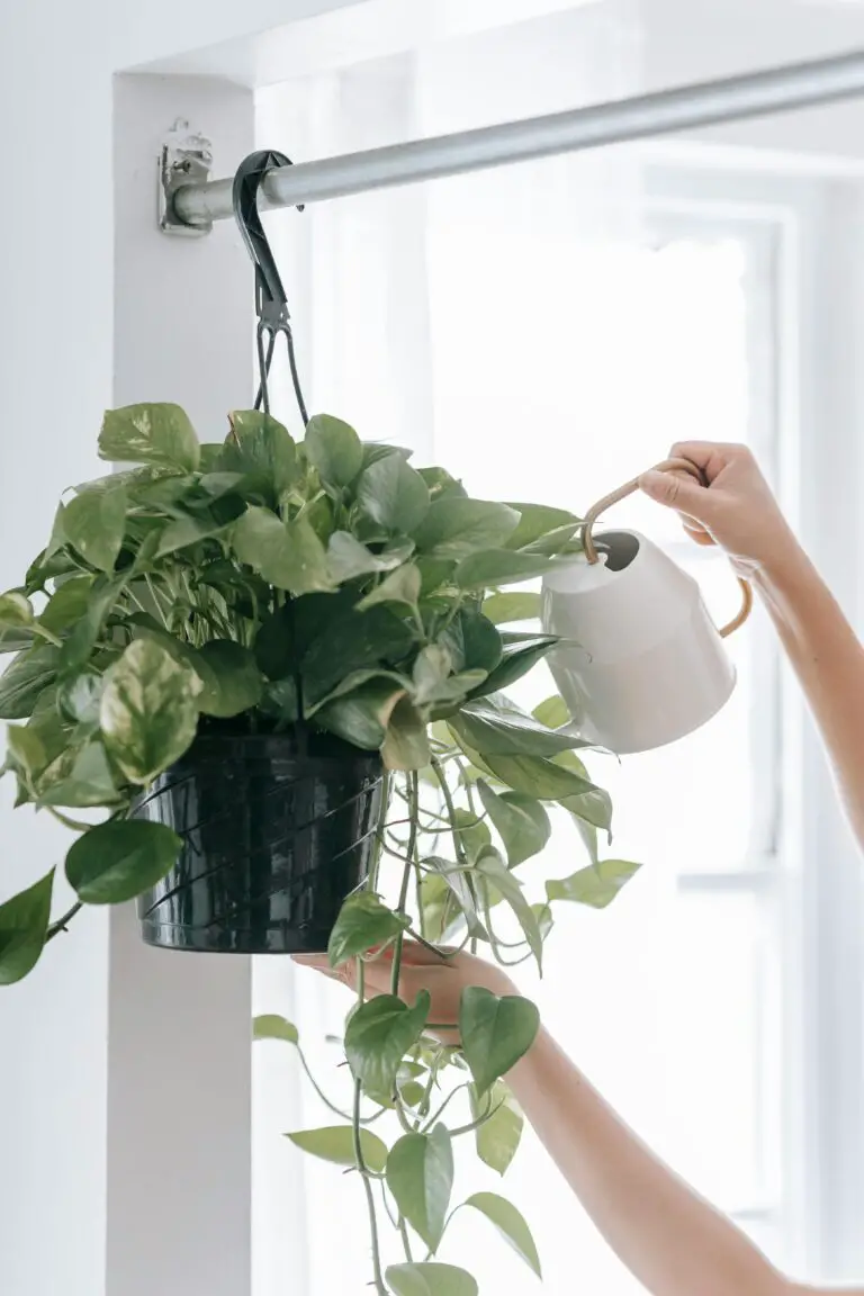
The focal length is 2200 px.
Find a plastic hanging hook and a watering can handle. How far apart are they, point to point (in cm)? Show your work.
Plastic hanging hook: at (266, 273), depth: about 171.5 cm
Watering can handle: at (630, 492), depth: about 158.1 cm
Difference across the image: about 32.5 cm
Depth difference = 171.5 - 158.1 = 13.4 cm
Total distance = sqrt(difference across the image^2 + depth difference^2) = sqrt(32.5^2 + 13.4^2) = 35.2 cm
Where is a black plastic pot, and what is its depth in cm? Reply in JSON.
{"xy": [262, 842], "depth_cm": 151.1}
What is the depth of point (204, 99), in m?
1.988
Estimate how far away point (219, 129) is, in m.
1.993
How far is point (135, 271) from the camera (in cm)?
194.8
